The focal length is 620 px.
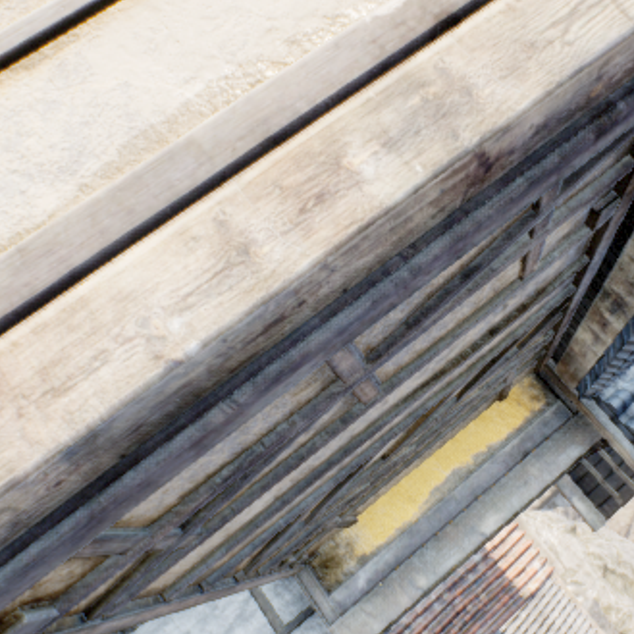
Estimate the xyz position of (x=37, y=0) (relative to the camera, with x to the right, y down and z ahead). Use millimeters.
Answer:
(-820, -965, 2053)

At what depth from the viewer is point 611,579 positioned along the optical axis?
40.3 meters

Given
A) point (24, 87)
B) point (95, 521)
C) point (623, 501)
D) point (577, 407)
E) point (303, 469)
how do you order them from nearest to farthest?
point (95, 521) → point (24, 87) → point (303, 469) → point (577, 407) → point (623, 501)

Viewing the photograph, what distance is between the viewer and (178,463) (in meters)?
1.83

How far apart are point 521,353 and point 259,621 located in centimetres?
388

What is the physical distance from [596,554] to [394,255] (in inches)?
1867

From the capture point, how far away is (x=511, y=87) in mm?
1598

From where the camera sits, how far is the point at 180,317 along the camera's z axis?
1.60m

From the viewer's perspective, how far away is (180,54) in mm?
1872

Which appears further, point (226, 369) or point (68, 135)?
point (68, 135)

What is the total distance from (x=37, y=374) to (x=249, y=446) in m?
0.79

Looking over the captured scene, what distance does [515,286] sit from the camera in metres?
2.66

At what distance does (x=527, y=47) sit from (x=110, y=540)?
6.23ft

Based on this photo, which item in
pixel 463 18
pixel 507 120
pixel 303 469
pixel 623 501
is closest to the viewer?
pixel 507 120

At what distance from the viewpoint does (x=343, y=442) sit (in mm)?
3070

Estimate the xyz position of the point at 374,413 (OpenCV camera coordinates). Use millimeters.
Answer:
(300, 464, 3002)

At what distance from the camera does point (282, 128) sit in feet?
5.47

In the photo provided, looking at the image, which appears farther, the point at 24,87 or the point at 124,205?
the point at 24,87

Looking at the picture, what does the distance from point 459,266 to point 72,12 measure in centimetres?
140

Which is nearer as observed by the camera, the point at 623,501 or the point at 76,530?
the point at 76,530

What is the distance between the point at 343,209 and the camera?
1.60 meters

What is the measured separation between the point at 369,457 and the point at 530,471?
269 centimetres

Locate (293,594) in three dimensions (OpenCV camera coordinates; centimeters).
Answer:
(-17, 270, 624)
